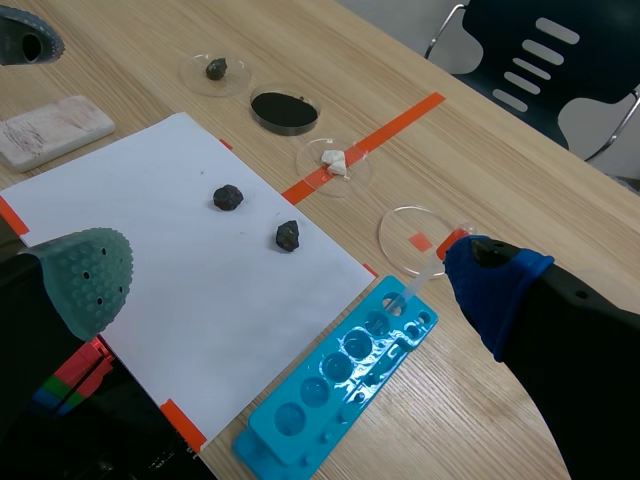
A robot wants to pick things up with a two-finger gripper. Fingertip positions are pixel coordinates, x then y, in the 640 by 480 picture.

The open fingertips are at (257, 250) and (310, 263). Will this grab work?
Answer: No

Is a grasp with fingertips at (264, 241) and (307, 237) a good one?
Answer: Yes

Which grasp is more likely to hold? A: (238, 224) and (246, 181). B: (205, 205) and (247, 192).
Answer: B

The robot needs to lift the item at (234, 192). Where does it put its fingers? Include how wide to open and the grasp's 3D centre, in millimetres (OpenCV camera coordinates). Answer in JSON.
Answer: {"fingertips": [[215, 218], [240, 185]], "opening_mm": 49, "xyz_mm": [-98, -37, 394]}

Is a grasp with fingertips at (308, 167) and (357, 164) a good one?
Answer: Yes

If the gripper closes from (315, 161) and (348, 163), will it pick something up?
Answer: Yes

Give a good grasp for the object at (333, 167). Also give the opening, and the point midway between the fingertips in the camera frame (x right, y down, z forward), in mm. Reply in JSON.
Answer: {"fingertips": [[311, 159], [355, 171]], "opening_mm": 52, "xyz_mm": [8, -84, 452]}

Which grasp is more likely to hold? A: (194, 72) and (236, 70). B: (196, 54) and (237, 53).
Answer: A

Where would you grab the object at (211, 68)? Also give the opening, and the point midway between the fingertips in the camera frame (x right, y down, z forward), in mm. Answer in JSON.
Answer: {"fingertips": [[198, 72], [234, 72]], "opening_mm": 46, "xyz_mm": [-142, -213, 503]}

